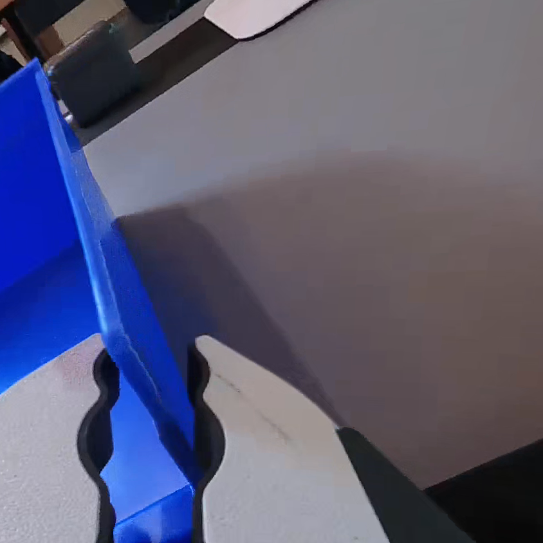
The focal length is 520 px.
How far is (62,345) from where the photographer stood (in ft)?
0.891

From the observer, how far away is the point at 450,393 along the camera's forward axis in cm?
17.9

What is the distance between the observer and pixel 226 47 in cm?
50.6

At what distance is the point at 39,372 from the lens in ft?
0.326

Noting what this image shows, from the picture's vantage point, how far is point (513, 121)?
0.272 m

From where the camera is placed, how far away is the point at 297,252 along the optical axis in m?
0.261

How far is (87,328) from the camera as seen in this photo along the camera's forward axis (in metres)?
0.275

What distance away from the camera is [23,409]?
8.8 centimetres

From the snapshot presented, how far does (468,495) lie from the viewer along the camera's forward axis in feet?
0.444
